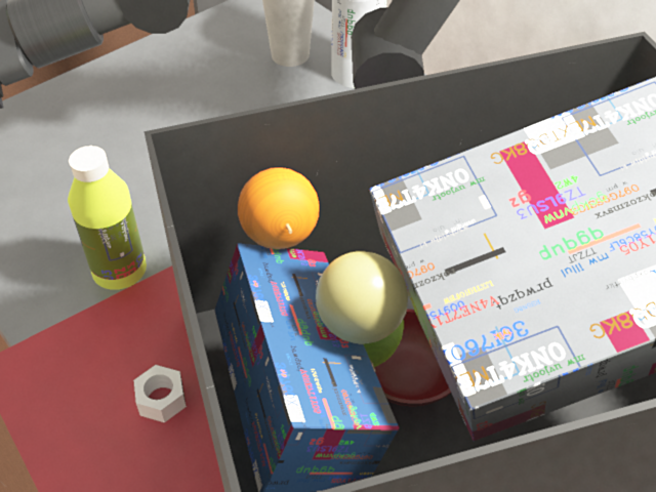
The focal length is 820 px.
| range to the nut seen at (157,381) (mm) | 689 |
| the bottle seen at (105,220) z distance from camera (mm) | 699 |
| camera depth of point (207,40) (mm) | 1033 |
| the box seen at (566,252) camera range (mm) | 495 |
| sensor-to-point (609,399) distance (mm) | 691 |
| larger camera distance point (649,392) or point (500,327) | point (649,392) |
| point (276,282) vs point (448,28) nearer | point (276,282) |
